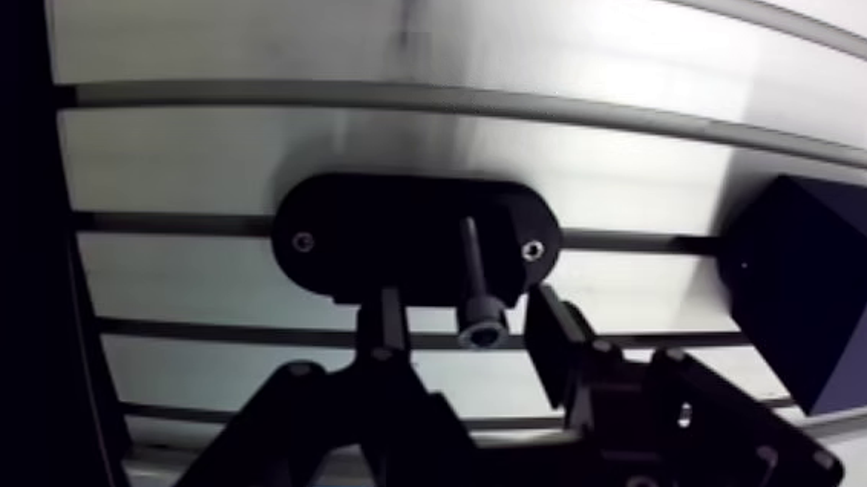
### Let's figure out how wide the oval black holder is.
Approximately 4.5 centimeters

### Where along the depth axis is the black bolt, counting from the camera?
Approximately 17.6 centimeters

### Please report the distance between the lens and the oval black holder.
Approximately 20.1 centimeters

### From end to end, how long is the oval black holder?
Approximately 10.5 centimeters

